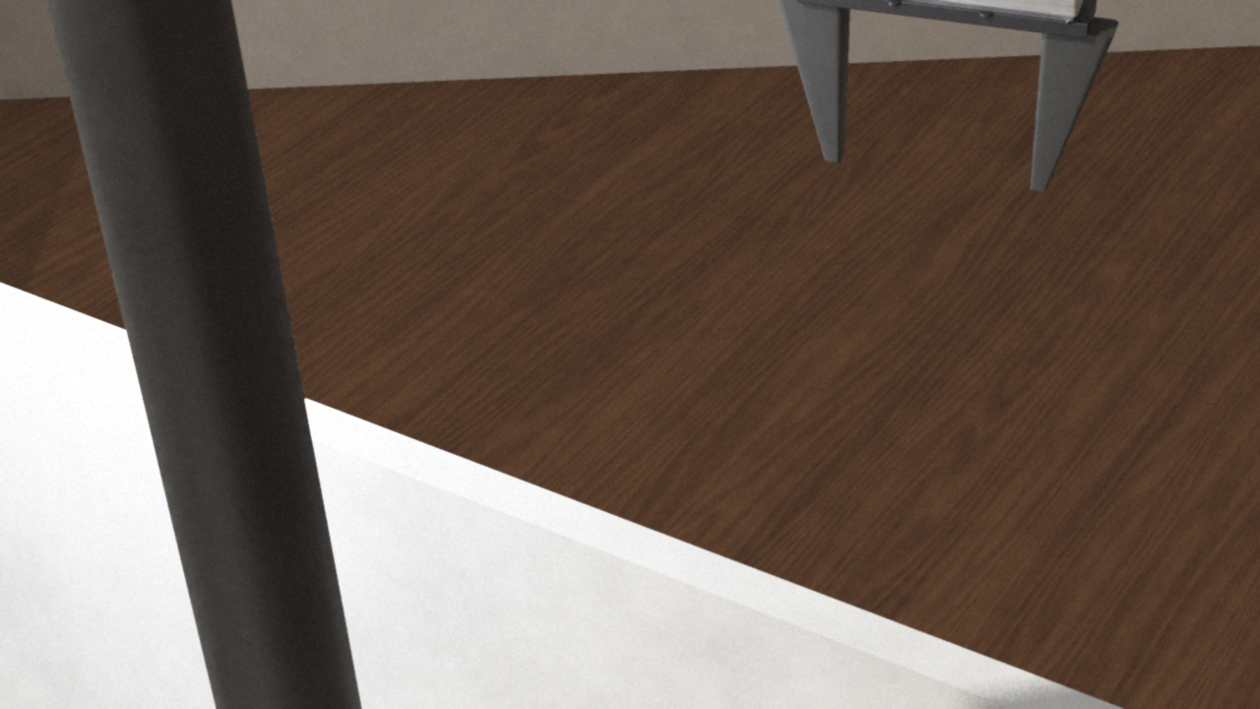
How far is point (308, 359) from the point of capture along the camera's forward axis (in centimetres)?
317.1

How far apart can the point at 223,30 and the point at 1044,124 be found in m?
0.458

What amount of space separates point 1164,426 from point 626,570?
228.2 cm

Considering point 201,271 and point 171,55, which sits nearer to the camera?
point 171,55

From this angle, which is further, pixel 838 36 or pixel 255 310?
pixel 838 36

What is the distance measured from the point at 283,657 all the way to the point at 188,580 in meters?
0.033

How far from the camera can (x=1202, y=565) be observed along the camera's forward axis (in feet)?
9.481

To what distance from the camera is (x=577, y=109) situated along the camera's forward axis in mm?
3738

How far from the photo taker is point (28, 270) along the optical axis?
332.1 centimetres

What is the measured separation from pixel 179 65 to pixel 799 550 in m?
2.336

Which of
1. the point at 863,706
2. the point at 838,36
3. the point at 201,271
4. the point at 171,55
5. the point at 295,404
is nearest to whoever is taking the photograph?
the point at 171,55

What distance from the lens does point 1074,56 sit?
95.8 centimetres

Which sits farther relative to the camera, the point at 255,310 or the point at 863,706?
the point at 863,706

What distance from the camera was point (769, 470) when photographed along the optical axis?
9.884 feet

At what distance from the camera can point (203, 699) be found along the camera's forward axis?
1084 millimetres

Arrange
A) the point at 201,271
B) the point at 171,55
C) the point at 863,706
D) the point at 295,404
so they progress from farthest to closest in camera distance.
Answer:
the point at 863,706, the point at 295,404, the point at 201,271, the point at 171,55

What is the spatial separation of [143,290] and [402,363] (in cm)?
255.0

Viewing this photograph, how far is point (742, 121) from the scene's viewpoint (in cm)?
372.6

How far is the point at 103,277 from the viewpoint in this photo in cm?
331.4

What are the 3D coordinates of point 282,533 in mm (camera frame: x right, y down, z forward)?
(-90, 46, 681)

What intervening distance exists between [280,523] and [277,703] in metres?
0.066

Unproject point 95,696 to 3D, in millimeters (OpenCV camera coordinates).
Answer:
(-228, 146, 1122)

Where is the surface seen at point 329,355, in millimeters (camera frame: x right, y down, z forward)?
(-363, 2, 3180)
